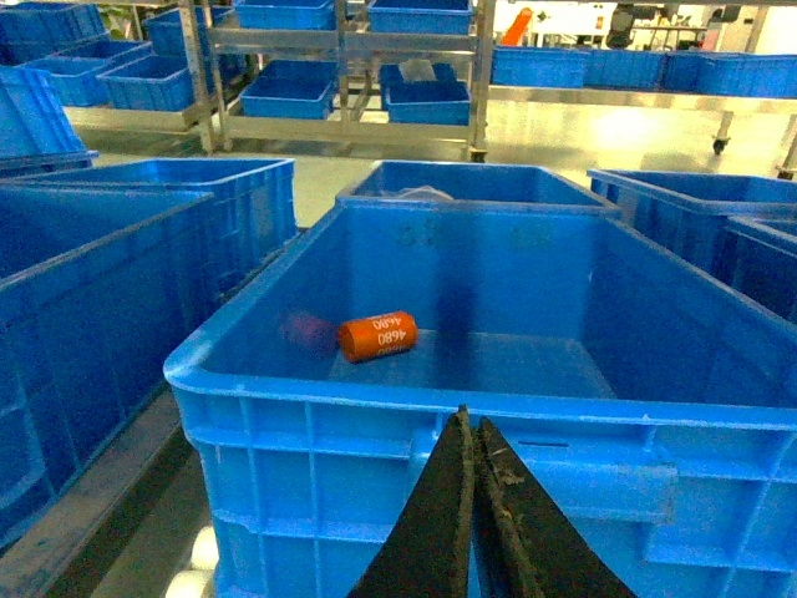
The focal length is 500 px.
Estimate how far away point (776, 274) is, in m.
0.51
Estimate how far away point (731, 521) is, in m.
0.21
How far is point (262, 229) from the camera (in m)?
0.86
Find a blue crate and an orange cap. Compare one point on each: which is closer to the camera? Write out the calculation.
Blue crate: at (651, 435), depth: about 19.1 cm
Orange cap: at (389, 333), depth: about 55.7 cm
Compare the depths: 19.1 < 55.7
Closer: blue crate
